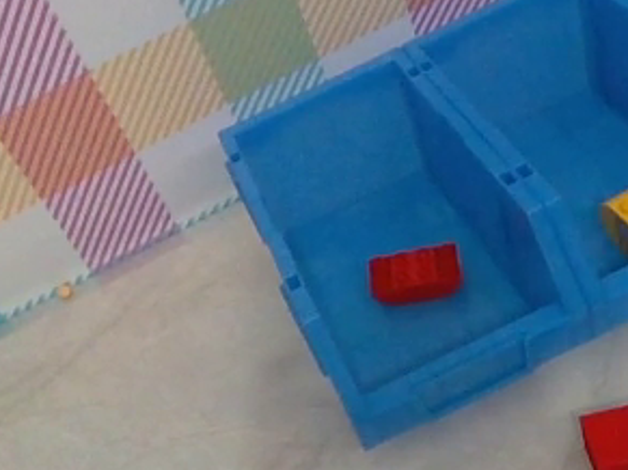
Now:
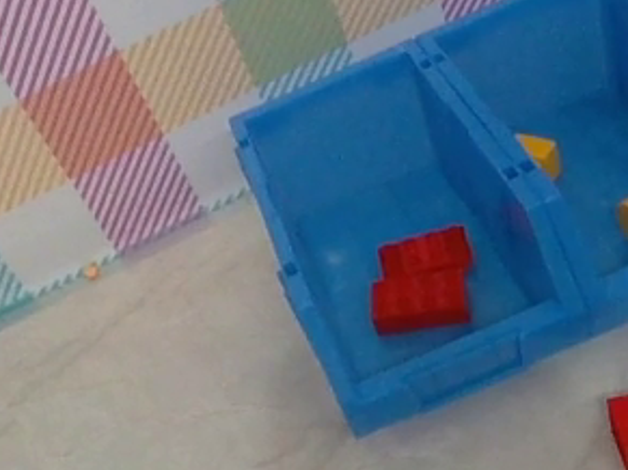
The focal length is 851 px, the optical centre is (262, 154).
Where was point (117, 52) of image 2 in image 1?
[87, 72]
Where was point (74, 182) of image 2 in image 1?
[46, 202]
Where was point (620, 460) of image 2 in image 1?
out of view
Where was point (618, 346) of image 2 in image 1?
[590, 361]
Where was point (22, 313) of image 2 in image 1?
out of view
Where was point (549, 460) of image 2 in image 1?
out of view
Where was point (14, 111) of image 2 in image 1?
out of view
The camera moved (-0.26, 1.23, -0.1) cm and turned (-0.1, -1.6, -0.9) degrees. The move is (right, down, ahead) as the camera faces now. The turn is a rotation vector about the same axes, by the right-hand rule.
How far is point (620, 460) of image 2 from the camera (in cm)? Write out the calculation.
Match in image 1: out of view, so can't triangulate
Depth ≈ 46.7 cm
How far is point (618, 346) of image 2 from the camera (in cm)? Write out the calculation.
Match in image 1: (590, 361)
Lens distortion: small
With the camera's turn undone = (590, 361) rotated by (0.1, 1.6, 0.9) degrees = (614, 367)
Disparity in y = 367 - 346 = 21 px
Pixels from centre = 367 - 154 = 213 px
Depth = (focal length × move down - pixels from centre × move ahead) / disparity = (851 × 1.23 - 213 × (-0.1)) / 21 = (1046.73 - (-21.3)) / 21 = 1068.03 / 21 = 50.9 cm
